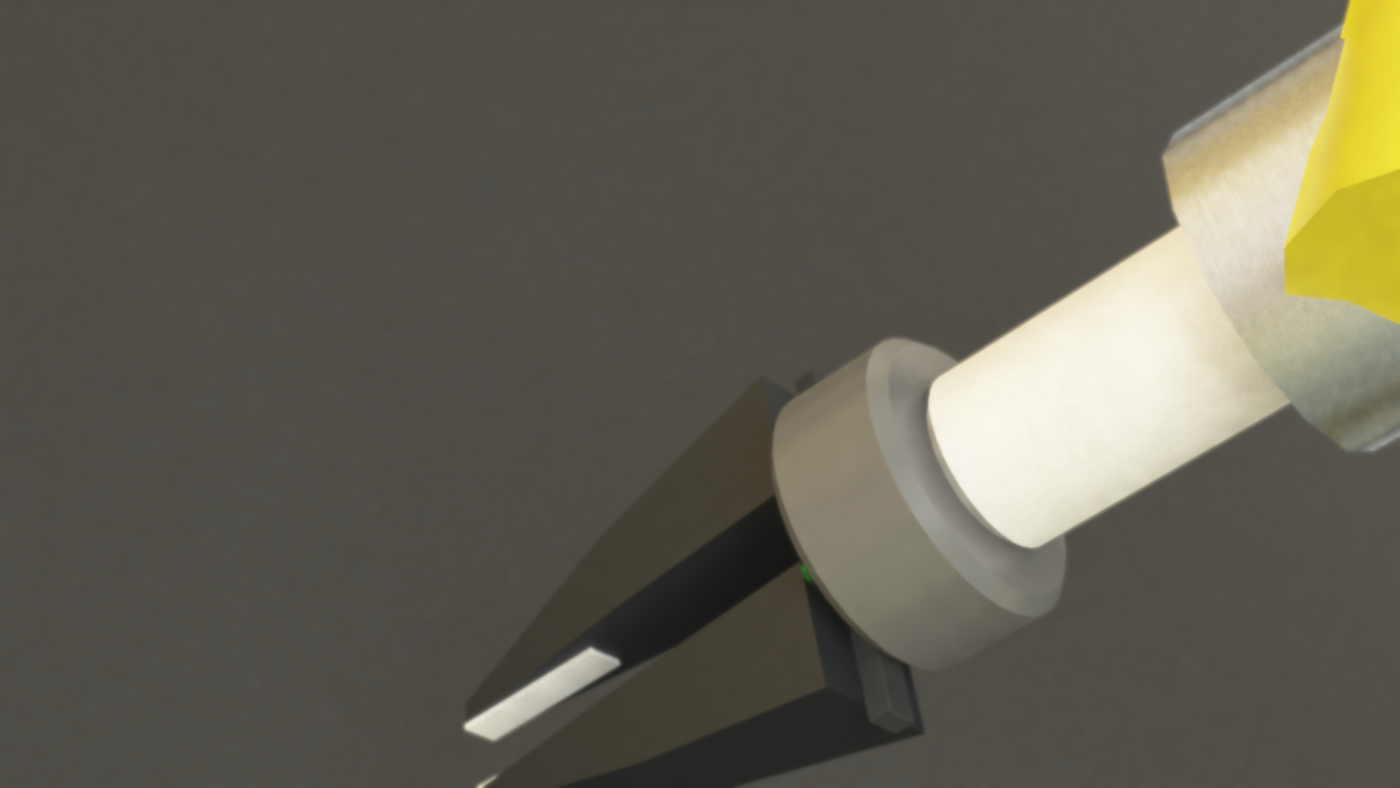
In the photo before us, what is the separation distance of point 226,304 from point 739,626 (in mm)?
332

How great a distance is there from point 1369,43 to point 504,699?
0.256 meters

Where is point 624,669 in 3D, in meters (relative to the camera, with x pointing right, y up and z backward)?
(-0.018, -0.064, -0.571)

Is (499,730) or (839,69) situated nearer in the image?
(499,730)

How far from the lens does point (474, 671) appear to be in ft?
2.399

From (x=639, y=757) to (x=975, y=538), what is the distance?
9.2 cm

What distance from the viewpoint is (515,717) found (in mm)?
578

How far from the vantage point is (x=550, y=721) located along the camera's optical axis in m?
0.723

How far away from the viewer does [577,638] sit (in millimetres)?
557

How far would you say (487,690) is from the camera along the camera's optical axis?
22.68 inches

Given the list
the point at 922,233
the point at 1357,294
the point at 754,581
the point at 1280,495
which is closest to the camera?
the point at 1357,294

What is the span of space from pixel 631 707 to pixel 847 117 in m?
0.343

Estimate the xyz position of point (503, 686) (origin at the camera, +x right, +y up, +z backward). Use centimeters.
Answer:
(-4.6, -6.8, -57.2)

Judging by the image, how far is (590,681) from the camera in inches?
22.43

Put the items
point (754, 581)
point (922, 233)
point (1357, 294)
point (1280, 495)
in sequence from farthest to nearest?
point (922, 233)
point (1280, 495)
point (754, 581)
point (1357, 294)

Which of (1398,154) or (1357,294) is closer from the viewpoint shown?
(1398,154)

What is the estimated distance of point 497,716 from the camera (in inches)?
22.68

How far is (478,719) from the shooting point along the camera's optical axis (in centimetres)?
57.7

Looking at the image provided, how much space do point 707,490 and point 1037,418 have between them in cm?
8.9

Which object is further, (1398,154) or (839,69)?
(839,69)

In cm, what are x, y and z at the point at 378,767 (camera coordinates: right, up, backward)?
(-9.4, -11.0, -71.7)

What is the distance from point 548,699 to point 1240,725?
0.246 m

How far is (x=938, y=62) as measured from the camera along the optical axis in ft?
2.753
